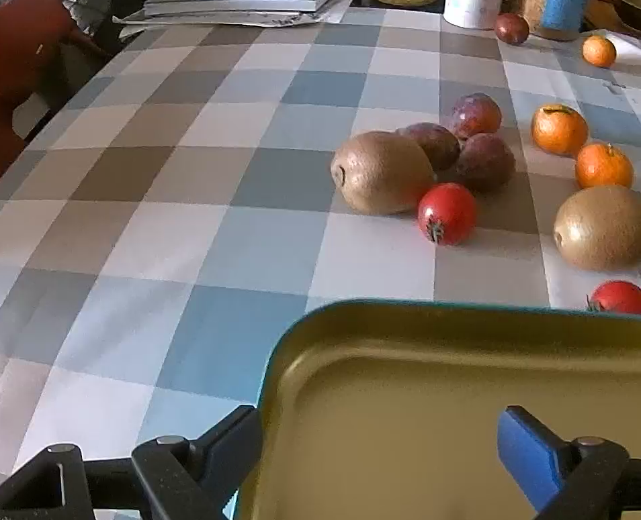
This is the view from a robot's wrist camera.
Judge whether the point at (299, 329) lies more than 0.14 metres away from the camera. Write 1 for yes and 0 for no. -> 1
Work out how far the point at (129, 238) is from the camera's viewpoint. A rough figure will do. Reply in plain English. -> Along the camera's viewing axis, the point at (129, 238) is 0.30 metres out.
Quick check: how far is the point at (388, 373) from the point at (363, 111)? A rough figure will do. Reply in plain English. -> The point at (363, 111) lies at a distance from the point at (388, 373) of about 0.23 metres.
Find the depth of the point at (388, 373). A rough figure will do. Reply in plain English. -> The distance from the camera to the point at (388, 373) comes out to 0.22 metres.
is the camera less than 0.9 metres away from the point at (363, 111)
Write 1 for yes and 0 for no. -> 1
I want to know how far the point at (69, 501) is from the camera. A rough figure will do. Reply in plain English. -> The point at (69, 501) appears at a camera distance of 0.07 metres.
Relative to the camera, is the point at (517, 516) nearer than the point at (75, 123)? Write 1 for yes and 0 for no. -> 1
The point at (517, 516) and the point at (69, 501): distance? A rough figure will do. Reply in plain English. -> From the point at (517, 516) to the point at (69, 501) it is 0.17 metres.
